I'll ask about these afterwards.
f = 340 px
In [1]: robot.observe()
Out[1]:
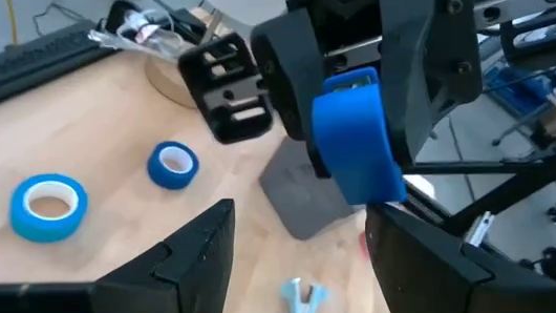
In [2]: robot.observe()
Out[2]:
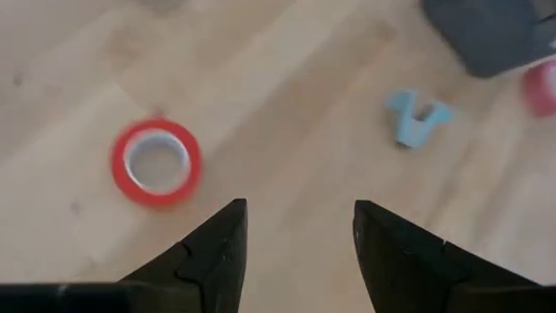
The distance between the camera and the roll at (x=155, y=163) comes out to 0.252 metres.
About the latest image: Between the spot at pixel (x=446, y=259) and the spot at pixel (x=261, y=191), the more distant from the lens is the spot at pixel (x=261, y=191).
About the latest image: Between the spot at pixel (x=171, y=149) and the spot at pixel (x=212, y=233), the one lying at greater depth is the spot at pixel (x=171, y=149).
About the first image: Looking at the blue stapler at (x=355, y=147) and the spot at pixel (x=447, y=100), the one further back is the spot at pixel (x=447, y=100).
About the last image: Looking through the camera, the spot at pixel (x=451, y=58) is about 0.388 metres away.
